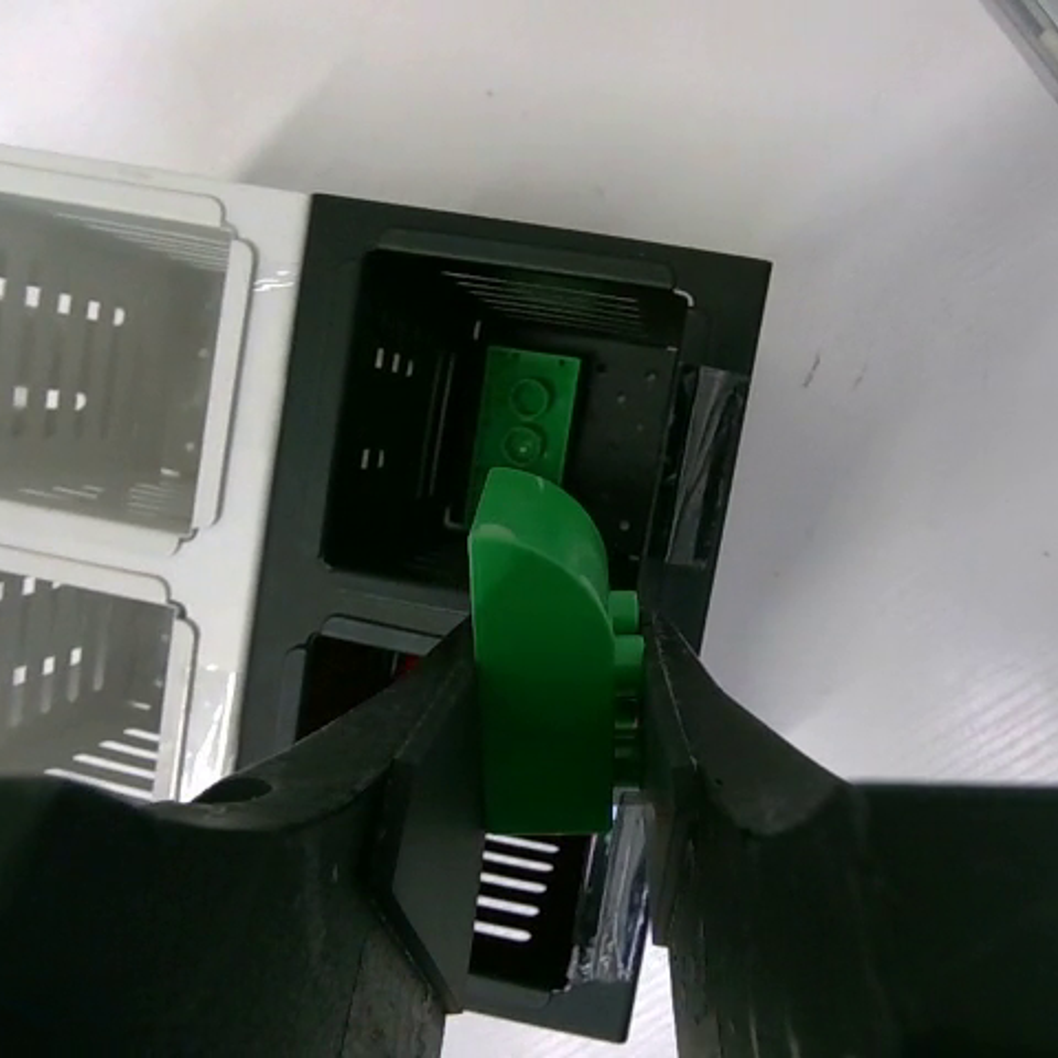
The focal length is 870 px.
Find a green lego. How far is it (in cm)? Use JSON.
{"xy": [560, 649], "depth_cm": 11.8}
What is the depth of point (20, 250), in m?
0.23
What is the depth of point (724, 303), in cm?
19.1
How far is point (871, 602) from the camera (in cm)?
31.9
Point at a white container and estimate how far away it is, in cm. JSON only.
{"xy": [84, 336], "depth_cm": 26.1}
